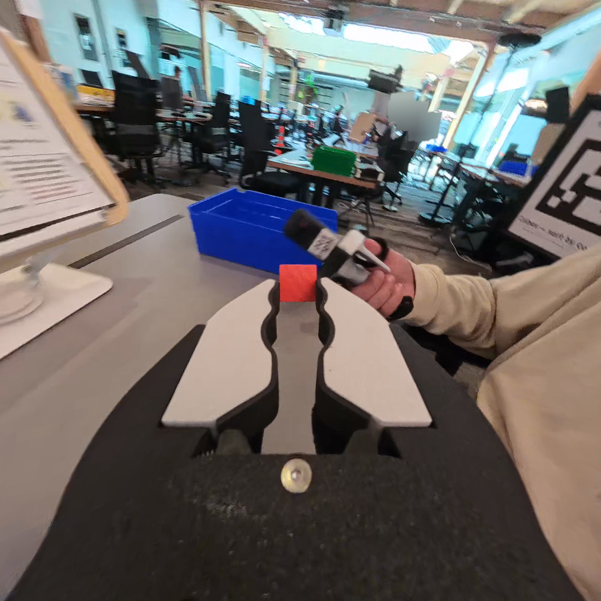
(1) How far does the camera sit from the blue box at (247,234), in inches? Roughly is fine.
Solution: Somewhere near 20 in.
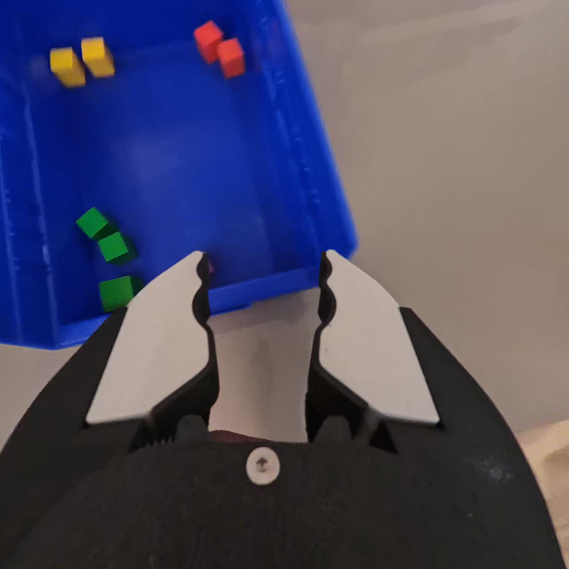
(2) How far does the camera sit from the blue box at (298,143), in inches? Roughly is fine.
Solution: Somewhere near 8 in.
